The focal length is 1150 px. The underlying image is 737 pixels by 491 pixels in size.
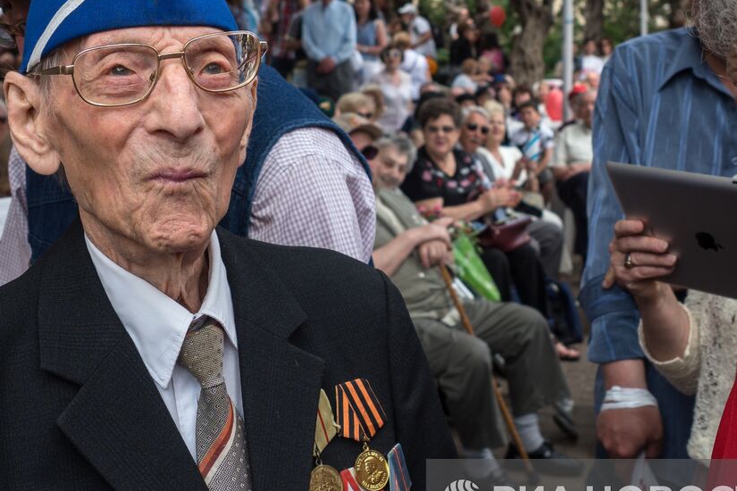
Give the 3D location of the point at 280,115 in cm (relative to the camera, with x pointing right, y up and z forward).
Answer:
(-18, 26, 234)

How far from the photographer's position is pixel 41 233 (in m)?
2.48

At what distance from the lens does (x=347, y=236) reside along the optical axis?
237 centimetres

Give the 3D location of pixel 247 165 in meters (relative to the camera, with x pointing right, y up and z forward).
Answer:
(-0.24, 0.16, 2.33)

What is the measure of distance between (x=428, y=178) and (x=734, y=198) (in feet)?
20.7

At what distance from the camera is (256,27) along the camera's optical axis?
11530 millimetres

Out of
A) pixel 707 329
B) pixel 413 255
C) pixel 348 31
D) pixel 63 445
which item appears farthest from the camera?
pixel 348 31

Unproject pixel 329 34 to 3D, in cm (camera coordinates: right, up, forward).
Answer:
(-49, 265, 1443)

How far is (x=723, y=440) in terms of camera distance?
1700 millimetres

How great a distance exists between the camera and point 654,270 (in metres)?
2.56

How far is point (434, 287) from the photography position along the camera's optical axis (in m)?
6.46

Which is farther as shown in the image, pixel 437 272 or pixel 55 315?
pixel 437 272

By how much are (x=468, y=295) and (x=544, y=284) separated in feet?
6.45

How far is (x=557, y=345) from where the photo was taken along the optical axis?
8.97m

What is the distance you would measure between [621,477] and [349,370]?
1.29m

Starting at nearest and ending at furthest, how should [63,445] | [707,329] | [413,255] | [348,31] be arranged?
1. [63,445]
2. [707,329]
3. [413,255]
4. [348,31]

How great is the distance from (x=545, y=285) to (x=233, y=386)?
7.24 m

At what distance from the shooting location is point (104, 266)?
179 cm

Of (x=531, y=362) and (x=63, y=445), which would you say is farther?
(x=531, y=362)

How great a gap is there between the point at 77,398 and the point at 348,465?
441 millimetres

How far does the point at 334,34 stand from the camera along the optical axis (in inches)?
569

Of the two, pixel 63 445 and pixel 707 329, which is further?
pixel 707 329

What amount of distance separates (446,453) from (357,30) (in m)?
16.1
